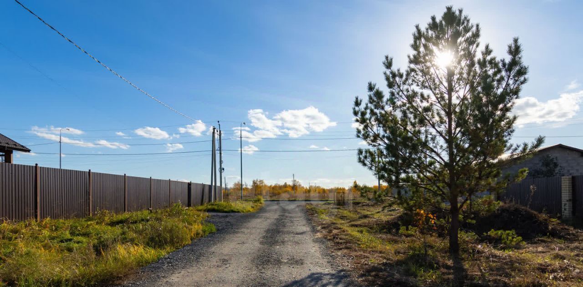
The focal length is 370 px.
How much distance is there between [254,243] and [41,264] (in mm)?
4774

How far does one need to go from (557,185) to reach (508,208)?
356cm

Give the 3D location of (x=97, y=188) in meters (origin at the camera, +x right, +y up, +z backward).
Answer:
(-7.17, -1.65, -13.48)

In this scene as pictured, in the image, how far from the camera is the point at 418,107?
305 inches

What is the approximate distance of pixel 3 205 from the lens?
895 cm

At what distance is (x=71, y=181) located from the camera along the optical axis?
12023 millimetres

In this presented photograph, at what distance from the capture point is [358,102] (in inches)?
314

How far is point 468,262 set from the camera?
6.69m

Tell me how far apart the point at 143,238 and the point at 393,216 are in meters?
10.3

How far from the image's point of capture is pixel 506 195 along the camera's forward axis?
17312mm

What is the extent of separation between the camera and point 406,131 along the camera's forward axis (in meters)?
7.13

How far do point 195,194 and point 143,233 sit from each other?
19216 mm

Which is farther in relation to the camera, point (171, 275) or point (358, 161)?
point (358, 161)

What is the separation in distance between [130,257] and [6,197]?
4.95 metres

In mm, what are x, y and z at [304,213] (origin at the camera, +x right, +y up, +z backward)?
(746, -4150, -21750)

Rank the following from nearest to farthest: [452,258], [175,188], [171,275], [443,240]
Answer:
[171,275] → [452,258] → [443,240] → [175,188]

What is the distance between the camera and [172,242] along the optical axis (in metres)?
8.62

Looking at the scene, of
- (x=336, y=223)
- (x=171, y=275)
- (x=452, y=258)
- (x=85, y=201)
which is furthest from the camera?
(x=336, y=223)

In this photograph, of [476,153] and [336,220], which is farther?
[336,220]

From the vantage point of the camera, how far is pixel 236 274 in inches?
231

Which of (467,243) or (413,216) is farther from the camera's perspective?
(413,216)

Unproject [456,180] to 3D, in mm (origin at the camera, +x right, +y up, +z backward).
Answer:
(3142, -711, -6949)

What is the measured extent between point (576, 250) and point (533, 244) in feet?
4.66
